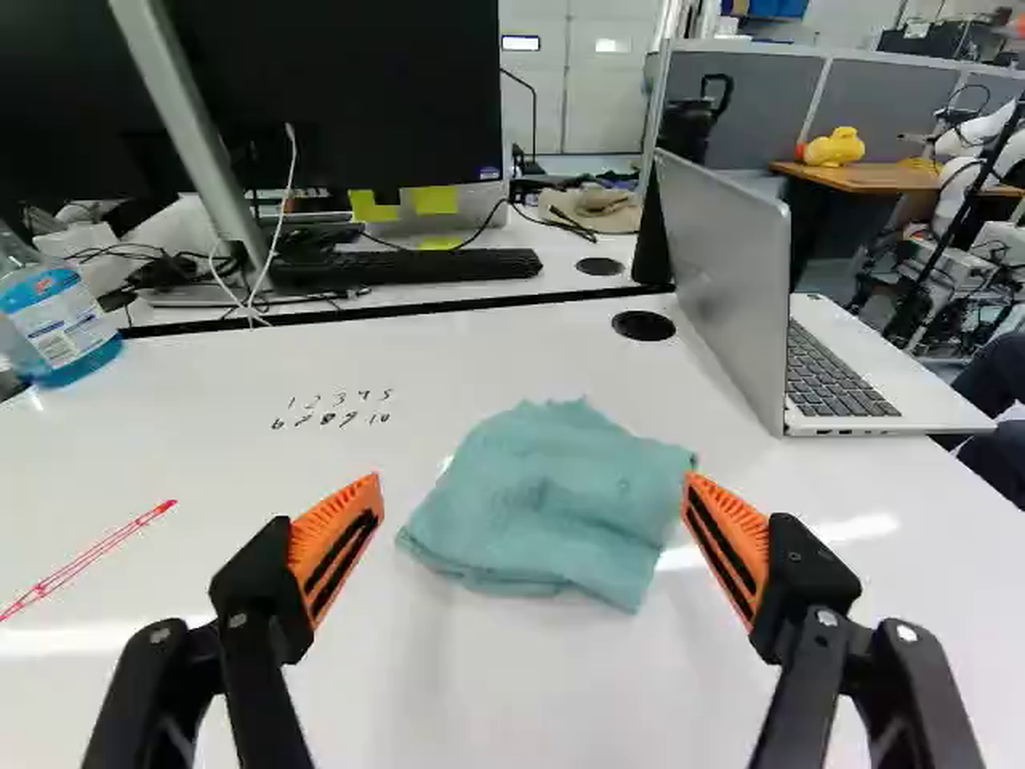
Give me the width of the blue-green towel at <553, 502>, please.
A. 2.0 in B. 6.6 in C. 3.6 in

B. 6.6 in

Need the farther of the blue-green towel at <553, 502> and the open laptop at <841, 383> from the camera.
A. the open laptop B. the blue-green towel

A. the open laptop

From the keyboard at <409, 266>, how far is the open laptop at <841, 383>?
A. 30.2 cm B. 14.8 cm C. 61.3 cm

C. 61.3 cm

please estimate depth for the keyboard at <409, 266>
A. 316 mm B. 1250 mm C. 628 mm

C. 628 mm

